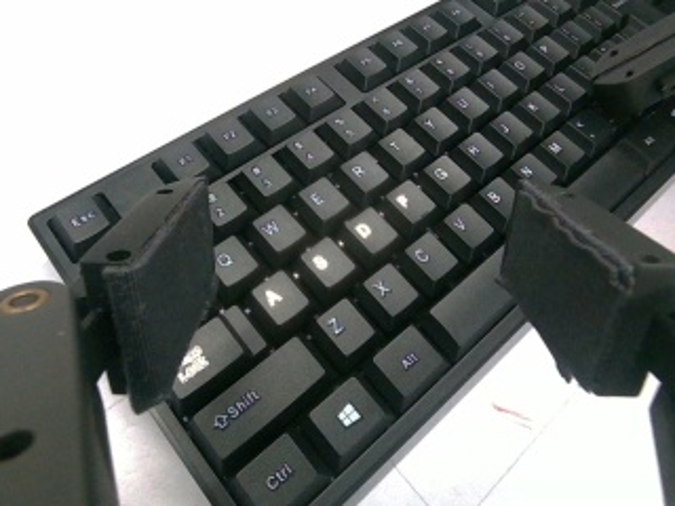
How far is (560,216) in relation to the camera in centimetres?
9.0

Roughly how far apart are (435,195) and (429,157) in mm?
17

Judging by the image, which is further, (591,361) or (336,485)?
(336,485)

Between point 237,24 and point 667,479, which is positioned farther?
point 237,24

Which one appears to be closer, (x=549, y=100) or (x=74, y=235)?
(x=74, y=235)

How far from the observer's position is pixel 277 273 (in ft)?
0.463

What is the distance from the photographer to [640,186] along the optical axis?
0.180 meters

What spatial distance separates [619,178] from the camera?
0.176 meters

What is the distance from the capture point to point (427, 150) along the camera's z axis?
6.70 inches

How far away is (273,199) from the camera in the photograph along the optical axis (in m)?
0.154

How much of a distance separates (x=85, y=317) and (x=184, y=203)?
0.031 metres

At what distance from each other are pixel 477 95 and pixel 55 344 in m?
0.179

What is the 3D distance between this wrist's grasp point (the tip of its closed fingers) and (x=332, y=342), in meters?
0.040

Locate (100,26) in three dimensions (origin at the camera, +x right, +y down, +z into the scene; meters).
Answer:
(-0.113, -0.108, 0.214)

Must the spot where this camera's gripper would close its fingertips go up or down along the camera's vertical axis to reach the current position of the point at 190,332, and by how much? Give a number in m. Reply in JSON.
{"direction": "down", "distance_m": 0.021}

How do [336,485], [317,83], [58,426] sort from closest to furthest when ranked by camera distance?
[58,426] → [336,485] → [317,83]

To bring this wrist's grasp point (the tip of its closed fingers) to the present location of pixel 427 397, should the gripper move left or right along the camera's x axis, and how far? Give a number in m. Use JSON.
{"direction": "right", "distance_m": 0.023}

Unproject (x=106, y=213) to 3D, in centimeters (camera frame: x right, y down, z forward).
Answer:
(-7.5, -1.3, 14.7)

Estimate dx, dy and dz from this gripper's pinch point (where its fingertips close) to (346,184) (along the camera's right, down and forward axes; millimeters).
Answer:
(1, -19, 53)

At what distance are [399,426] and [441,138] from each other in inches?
4.09

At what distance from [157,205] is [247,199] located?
0.065m

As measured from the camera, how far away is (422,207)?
0.157 m

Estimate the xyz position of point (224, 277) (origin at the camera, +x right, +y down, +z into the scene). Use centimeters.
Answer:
(-3.4, 0.7, 13.8)

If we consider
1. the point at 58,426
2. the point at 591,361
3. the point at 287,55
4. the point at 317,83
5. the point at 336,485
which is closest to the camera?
the point at 58,426

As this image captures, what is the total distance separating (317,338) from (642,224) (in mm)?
147

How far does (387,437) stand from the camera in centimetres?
12.7

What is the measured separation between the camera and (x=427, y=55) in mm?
198
